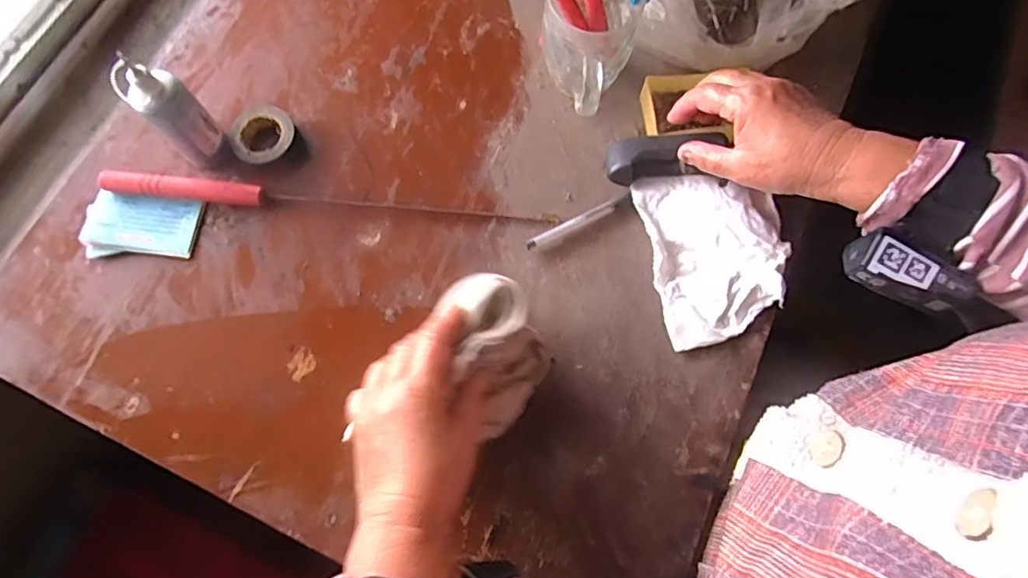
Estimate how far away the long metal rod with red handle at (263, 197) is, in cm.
47.0
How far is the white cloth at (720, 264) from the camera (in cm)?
45.4
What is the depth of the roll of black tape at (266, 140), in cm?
48.8
